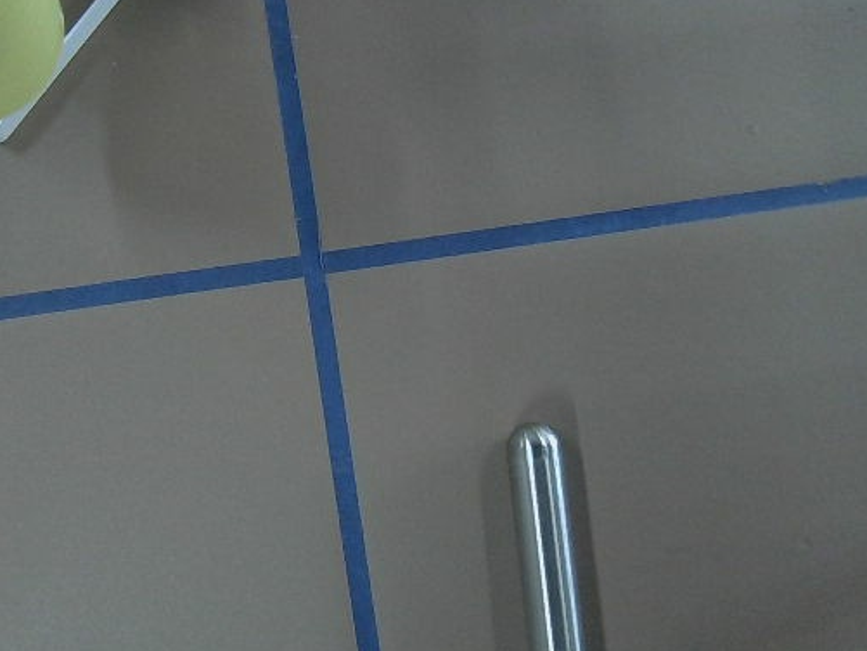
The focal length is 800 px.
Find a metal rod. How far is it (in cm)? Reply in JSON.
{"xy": [535, 454], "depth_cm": 35.0}
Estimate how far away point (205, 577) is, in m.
0.360
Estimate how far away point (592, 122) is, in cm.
36.1
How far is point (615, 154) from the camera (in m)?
0.362
